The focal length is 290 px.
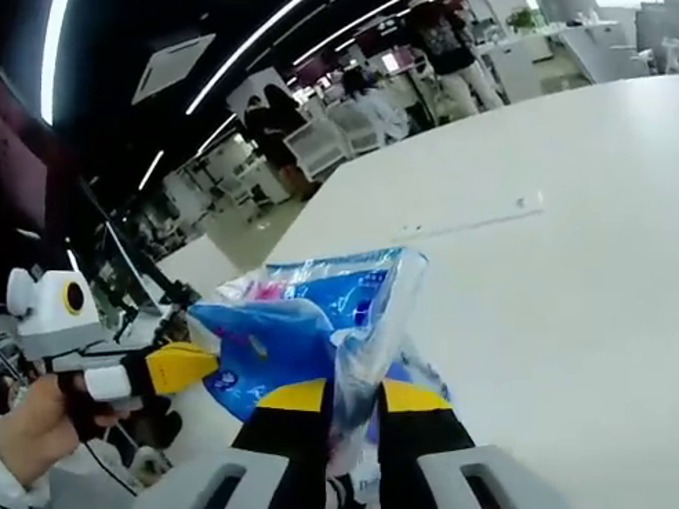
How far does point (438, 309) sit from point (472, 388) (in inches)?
5.12

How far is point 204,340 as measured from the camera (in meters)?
0.179

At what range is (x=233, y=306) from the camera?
16.0cm

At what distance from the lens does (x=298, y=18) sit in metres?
3.886

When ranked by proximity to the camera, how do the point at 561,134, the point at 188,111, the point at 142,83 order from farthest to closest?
the point at 188,111
the point at 142,83
the point at 561,134

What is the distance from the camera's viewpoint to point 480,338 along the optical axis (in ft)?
0.984

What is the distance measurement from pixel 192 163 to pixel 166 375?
5.979 m

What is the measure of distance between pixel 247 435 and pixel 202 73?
5112 mm

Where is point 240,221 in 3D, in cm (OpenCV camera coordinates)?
(-176.9, -59.1, 500.3)

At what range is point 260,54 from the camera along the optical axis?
176.02 inches

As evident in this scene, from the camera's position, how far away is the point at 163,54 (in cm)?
201.2

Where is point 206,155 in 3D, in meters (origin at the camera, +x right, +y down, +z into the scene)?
(-2.616, -1.933, 5.054)

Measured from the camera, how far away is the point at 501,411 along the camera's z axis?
221 millimetres

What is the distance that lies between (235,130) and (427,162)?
5367mm

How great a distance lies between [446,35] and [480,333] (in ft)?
8.276

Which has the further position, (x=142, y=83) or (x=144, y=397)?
(x=142, y=83)

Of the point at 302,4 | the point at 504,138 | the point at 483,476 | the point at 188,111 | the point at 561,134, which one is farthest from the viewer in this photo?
the point at 188,111

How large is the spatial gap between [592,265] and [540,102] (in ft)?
2.273

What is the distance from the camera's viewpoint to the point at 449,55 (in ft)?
6.351

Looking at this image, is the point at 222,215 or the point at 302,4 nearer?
the point at 302,4

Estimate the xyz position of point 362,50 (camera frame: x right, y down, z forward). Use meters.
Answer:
(0.241, -2.376, 2.784)

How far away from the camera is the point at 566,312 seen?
0.809ft
